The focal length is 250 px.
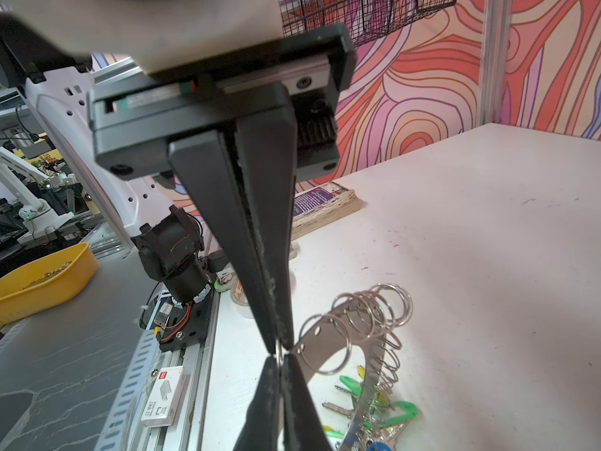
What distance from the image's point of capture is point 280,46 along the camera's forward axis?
93 millimetres

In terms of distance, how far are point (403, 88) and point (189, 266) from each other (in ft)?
2.04

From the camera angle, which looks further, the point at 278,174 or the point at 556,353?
the point at 556,353

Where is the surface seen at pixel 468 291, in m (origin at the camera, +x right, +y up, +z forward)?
(0.195, -0.072, 0.315)

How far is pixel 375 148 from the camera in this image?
69.8 cm

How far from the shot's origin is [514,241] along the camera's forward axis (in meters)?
0.36

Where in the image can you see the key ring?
[320,337]

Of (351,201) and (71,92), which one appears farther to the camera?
(351,201)

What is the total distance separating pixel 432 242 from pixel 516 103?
0.50m

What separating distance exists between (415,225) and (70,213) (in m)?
1.23

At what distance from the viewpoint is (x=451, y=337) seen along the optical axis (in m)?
0.28

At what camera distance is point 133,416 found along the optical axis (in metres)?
0.28

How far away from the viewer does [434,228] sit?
418 millimetres

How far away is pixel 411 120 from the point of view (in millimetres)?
683

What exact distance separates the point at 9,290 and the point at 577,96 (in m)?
1.28

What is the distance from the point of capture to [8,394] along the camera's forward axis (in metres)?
0.35

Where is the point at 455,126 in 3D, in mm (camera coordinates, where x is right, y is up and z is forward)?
(410, 246, 712)

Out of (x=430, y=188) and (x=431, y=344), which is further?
(x=430, y=188)

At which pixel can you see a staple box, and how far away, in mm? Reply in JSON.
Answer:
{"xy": [165, 394], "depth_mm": 278}
